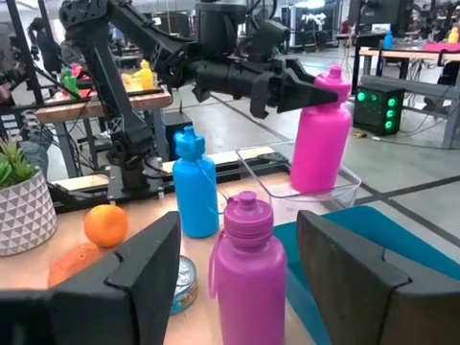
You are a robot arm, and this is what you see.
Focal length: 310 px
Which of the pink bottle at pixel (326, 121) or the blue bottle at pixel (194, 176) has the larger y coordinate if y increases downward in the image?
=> The blue bottle.
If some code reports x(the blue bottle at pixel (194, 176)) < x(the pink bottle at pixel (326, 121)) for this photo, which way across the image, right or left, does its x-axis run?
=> Right.
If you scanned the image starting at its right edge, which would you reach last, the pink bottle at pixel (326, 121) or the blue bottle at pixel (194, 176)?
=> The blue bottle.
